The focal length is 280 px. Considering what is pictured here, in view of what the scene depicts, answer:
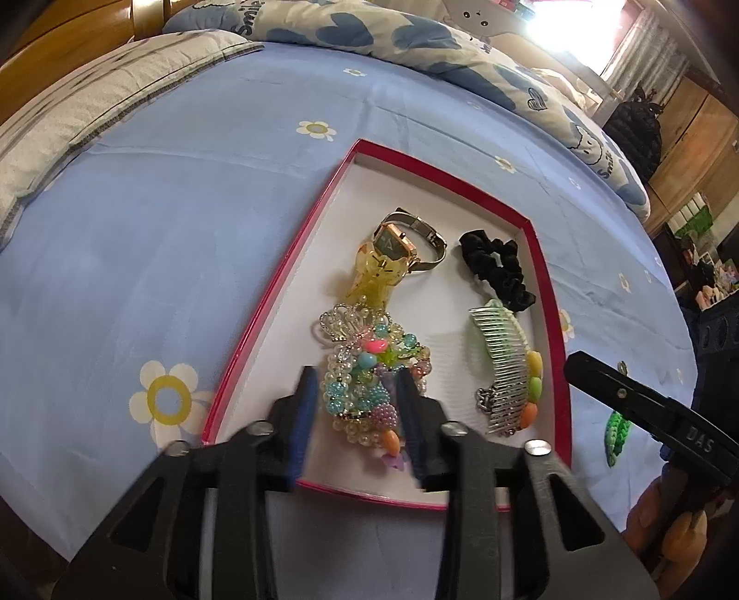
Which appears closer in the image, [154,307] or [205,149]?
[154,307]

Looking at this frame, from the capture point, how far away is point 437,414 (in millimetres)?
89

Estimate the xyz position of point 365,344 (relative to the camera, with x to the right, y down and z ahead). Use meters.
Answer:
(0.004, 0.021, 0.147)

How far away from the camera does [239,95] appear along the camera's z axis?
0.297 m

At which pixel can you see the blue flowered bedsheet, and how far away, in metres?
(184,194), 0.188 metres

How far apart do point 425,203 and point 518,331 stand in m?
0.155

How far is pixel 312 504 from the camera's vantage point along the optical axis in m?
0.112

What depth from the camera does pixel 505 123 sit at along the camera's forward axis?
0.567 metres

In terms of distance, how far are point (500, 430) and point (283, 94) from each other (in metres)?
0.463

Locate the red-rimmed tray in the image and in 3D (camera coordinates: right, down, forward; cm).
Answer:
(324, 202), at (-2.4, -7.4, 19.8)

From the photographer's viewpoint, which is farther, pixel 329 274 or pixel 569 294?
pixel 569 294

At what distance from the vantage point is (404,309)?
0.191 metres

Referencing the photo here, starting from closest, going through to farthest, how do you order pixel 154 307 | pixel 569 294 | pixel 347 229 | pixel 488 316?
pixel 154 307 < pixel 488 316 < pixel 347 229 < pixel 569 294

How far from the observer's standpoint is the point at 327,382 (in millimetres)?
138

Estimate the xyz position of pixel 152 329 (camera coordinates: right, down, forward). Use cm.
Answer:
(-11.5, 1.4, 13.1)

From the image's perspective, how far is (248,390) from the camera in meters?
0.134

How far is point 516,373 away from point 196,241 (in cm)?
23.0

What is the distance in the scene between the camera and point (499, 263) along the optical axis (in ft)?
0.751

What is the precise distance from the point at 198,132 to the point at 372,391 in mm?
308
